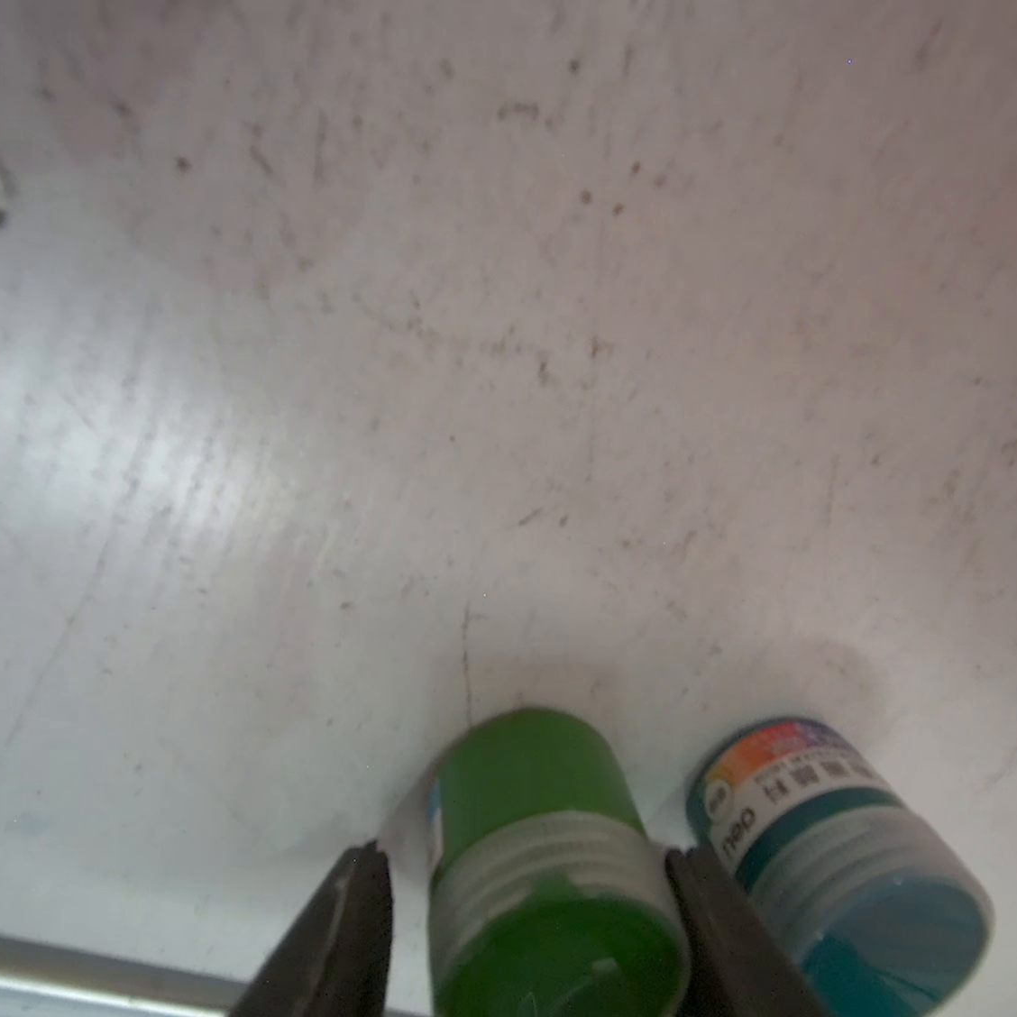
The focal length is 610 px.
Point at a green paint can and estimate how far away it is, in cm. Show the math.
Pixel: (560, 948)
Edges: (430, 902), (664, 878)
Apparent size = √((664 - 430)² + (902 - 878)²) = 235 px
True size ≈ 3.1 cm
Distance = focal length · true size / apparent size = 610 · 3.1 / 235 = 8.0 cm
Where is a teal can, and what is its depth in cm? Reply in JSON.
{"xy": [872, 907], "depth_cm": 8.5}
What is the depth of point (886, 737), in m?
0.12
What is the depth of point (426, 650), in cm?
9.6
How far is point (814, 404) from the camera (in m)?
0.10
